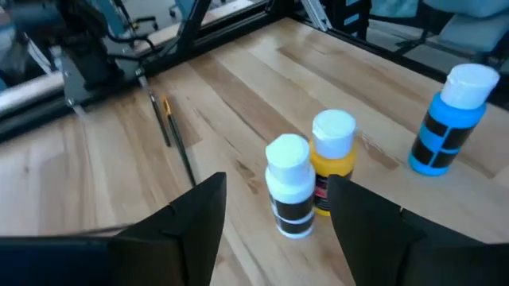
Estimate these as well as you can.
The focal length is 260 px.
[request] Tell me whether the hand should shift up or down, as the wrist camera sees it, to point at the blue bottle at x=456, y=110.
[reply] Up.
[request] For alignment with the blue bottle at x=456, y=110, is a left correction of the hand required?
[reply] No.
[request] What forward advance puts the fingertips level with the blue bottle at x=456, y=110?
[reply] 3.4 inches.
